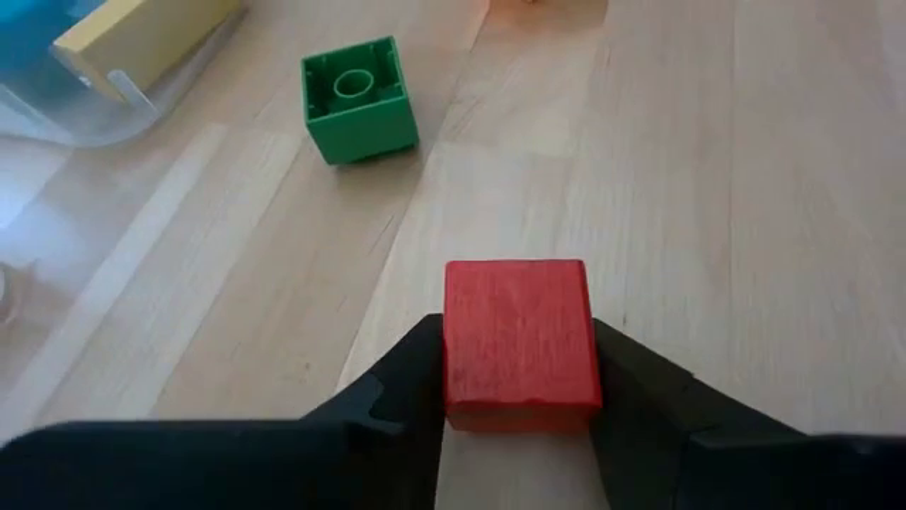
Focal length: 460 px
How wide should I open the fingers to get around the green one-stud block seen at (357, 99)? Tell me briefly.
Probably around 32 mm.
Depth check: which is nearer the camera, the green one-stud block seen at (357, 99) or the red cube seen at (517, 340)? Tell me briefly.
That would be the red cube.
